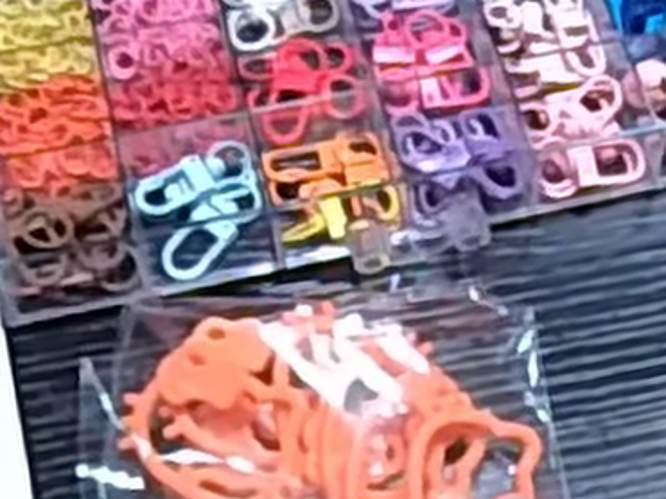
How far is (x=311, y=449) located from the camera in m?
0.321

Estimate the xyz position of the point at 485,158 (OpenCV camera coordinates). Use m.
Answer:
(0.040, -0.024, 0.370)

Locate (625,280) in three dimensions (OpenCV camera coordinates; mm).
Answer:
(76, 8, 360)

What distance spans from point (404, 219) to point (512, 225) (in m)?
0.028

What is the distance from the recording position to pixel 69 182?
1.220 ft

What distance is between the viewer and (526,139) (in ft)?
1.220

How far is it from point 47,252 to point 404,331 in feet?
0.299

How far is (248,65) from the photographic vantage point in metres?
0.392

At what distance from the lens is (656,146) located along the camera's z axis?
14.65 inches

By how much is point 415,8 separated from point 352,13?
0.018 meters

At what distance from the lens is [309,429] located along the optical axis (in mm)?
322

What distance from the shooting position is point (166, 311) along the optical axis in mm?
340

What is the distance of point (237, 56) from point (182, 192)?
0.047m

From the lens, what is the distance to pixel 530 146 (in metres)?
0.370

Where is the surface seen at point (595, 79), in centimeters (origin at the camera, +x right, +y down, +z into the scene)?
(7.2, -4.7, 38.3)

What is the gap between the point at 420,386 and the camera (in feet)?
1.058
